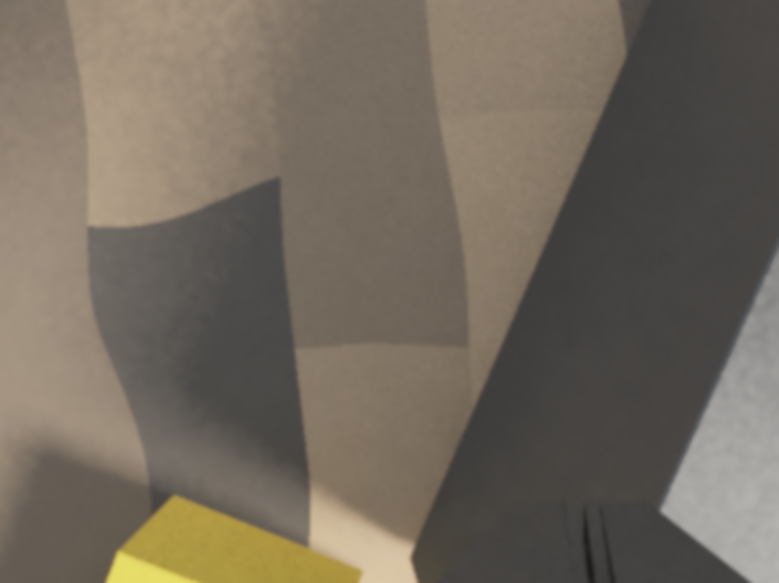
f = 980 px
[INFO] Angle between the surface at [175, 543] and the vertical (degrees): 0°
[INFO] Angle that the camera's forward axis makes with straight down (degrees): 10°
